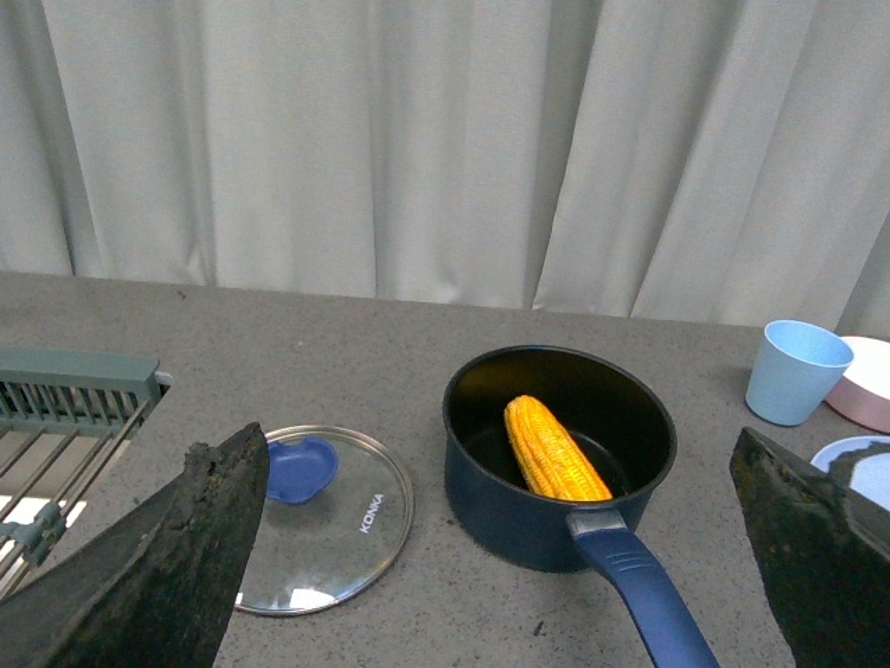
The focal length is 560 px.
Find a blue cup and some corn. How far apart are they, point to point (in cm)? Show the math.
Blue cup: at (801, 361), depth ≈ 50.1 cm
Corn: at (558, 472), depth ≈ 39.6 cm
Offset across the image ≈ 25.5 cm
Depth offset = 50.1 − 39.6 = 10.5 cm
Total distance = √(offset across the image² + depth offset²) = √(25.5² + 10.5²) = 27.6 cm
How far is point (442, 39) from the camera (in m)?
0.547
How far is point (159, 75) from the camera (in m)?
0.578
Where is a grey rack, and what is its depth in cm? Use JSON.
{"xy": [88, 397], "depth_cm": 57.3}
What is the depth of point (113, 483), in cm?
44.6
